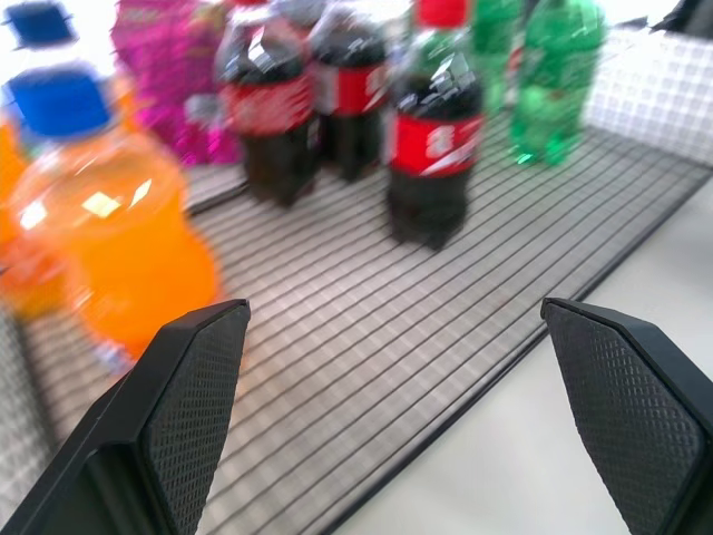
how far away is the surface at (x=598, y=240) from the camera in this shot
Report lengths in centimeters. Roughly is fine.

32 centimeters.

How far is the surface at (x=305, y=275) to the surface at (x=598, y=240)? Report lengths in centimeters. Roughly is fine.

21 centimeters.

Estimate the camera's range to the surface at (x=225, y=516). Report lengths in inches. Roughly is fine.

8 inches.

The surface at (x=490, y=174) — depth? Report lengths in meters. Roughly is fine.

0.39 meters.

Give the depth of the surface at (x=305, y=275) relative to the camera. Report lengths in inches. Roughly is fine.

12 inches.

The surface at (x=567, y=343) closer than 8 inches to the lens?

Yep.

